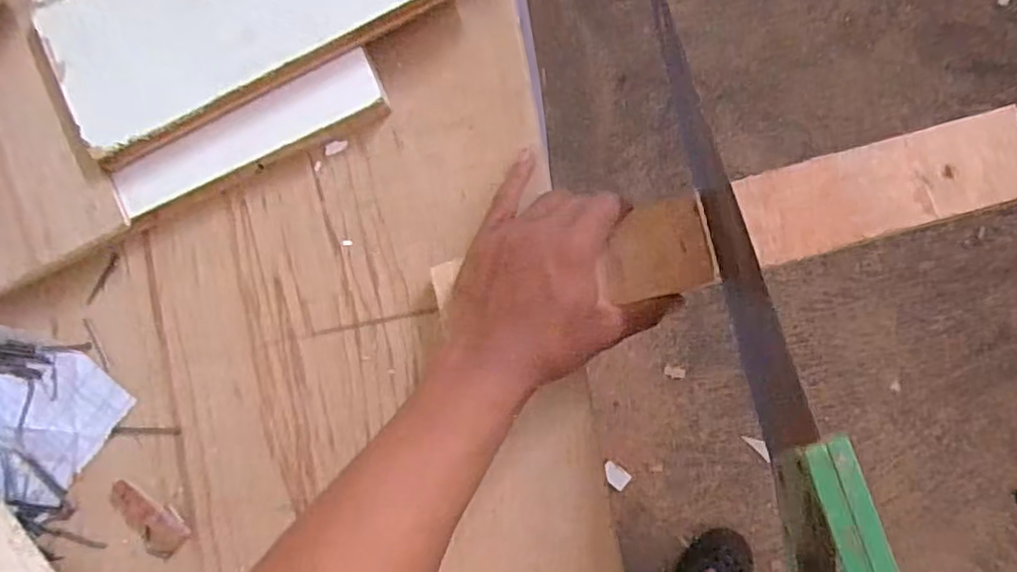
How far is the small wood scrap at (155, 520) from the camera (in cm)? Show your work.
Opposite edges: (119, 480), (176, 553)
True size ≈ 6.3 cm
Size in the image = √((176 − 119)² + (553 − 480)²) = 93 px
Focal length ≈ 640 px
Distance from the camera = focal length × true size ÷ size in the image = 640 × 6.3 ÷ 93 = 43.4 cm
